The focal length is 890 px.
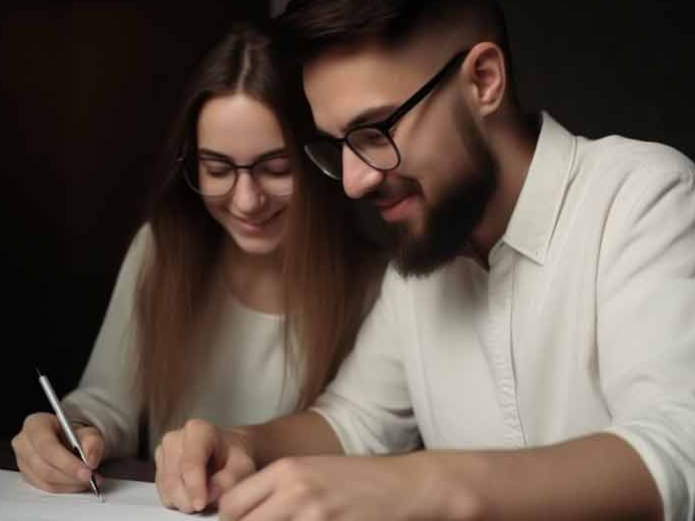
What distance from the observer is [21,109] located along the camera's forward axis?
2.77 ft

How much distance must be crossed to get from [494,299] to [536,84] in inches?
7.4

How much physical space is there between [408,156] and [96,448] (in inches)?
13.0

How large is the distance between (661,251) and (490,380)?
0.65 feet

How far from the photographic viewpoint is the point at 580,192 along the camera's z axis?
676 mm

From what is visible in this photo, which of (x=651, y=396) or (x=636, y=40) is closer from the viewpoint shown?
(x=651, y=396)

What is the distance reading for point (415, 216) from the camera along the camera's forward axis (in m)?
0.67

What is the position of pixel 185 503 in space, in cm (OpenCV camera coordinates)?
(-11, 16, 60)

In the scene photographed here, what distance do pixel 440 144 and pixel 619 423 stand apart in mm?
239

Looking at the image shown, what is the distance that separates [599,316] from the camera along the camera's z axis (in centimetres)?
63

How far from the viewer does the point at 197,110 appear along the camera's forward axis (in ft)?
2.70

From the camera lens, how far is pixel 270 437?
733mm

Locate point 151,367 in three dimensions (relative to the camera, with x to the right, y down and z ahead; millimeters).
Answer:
(-188, 103, 858)

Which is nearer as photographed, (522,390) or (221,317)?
(522,390)

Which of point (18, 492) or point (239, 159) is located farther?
point (239, 159)

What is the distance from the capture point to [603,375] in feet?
2.01

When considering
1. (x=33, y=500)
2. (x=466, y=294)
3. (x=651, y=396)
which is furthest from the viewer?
(x=466, y=294)

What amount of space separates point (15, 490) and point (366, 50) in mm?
410

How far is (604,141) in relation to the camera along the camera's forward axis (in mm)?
687

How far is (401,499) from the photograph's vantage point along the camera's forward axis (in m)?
0.44

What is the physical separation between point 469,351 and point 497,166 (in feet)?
0.51

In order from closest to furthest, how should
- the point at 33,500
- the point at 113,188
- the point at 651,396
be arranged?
the point at 651,396
the point at 33,500
the point at 113,188

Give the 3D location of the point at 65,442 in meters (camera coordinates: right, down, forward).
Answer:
(-0.23, 0.15, 0.72)
